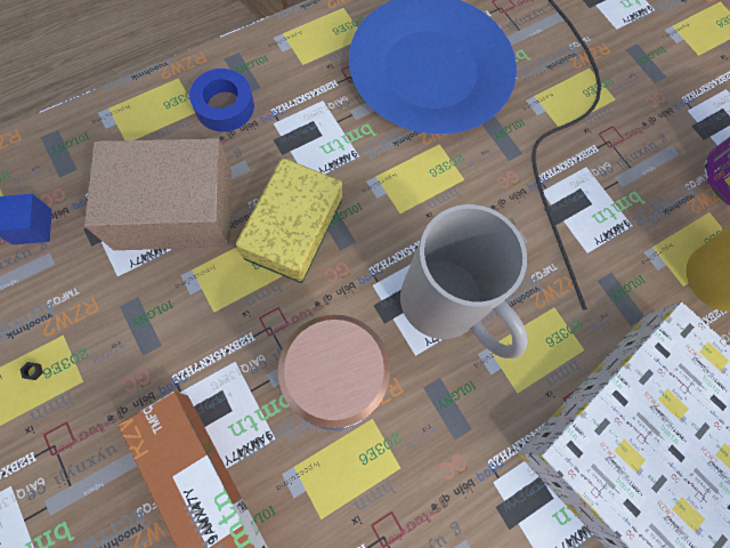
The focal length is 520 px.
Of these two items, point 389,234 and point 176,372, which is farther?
point 389,234

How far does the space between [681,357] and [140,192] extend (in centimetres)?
42.8

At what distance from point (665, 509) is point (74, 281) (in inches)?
18.90

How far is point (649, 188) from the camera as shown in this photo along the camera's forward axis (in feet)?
1.601

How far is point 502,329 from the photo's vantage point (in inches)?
17.31

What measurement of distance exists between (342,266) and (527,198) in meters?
0.183

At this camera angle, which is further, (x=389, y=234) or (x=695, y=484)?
(x=389, y=234)

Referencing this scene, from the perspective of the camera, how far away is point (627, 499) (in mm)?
354

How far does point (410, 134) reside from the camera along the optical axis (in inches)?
19.43

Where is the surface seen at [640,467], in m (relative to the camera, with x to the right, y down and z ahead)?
(0.192, 0.134, 0.361)

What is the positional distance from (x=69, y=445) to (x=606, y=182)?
0.510m

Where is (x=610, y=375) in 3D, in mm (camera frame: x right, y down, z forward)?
(183, 75, 386)

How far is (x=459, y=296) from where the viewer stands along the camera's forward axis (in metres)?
0.443

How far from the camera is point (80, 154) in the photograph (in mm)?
470

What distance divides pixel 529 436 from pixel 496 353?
0.261ft

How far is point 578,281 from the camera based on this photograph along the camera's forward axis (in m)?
0.456

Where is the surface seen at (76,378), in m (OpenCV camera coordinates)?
(-0.228, 0.083, 0.411)

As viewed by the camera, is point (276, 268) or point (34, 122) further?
point (34, 122)

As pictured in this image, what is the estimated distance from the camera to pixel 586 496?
35.4 cm

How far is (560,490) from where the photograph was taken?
0.382m

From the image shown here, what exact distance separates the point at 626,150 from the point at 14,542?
607 millimetres
